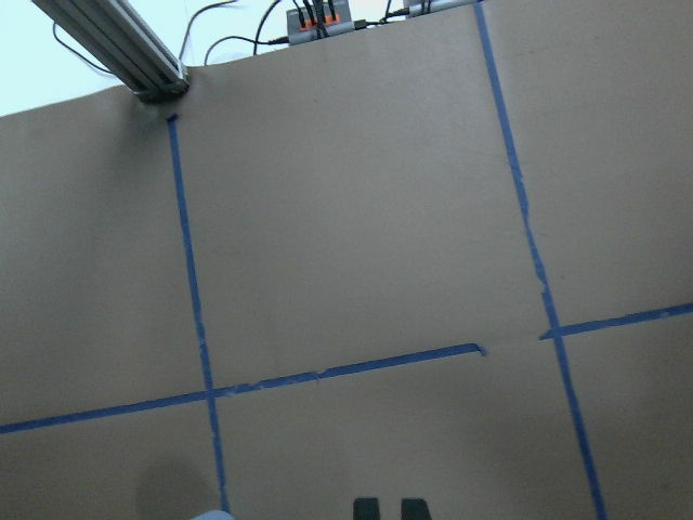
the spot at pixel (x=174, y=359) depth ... 58.8cm
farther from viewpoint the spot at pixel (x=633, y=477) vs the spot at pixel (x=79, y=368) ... the spot at pixel (x=79, y=368)
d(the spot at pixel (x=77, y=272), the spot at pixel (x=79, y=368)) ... 11.7cm
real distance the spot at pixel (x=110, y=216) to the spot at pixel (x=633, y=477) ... 66.0cm
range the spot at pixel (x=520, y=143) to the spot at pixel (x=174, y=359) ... 47.3cm
